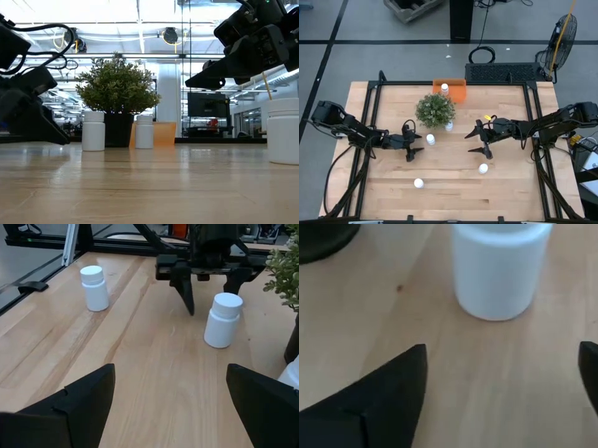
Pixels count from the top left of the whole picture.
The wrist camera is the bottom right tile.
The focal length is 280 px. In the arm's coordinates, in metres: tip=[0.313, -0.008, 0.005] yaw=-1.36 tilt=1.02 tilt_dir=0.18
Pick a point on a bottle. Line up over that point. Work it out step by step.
Bottle: at (504, 230)
Going straight down, the gripper lands at: (496, 369)
Gap right in the image ~ -0.002 m
Gap up in the image ~ 0.023 m
Image right, in the arm's axes = (cos(yaw), sin(yaw)) = (cos(-1.36), sin(-1.36)) = (0.209, -0.978)
Image up, in the arm's axes = (-sin(yaw), cos(yaw)) = (0.978, 0.209)
Move = gap right * image right + gap up * image up = -0.002 * (0.209, -0.978) + 0.023 * (0.978, 0.209) = (0.022, 0.007) m
Goal = tip + move = (0.313, -0.008) + (0.022, 0.007) = (0.335, -0.001) m
Length of the move = sqrt(0.022**2 + 0.007**2) = 0.023 m
Lined up already (within 0.02 m)? 0.023 >= 0.02, so no
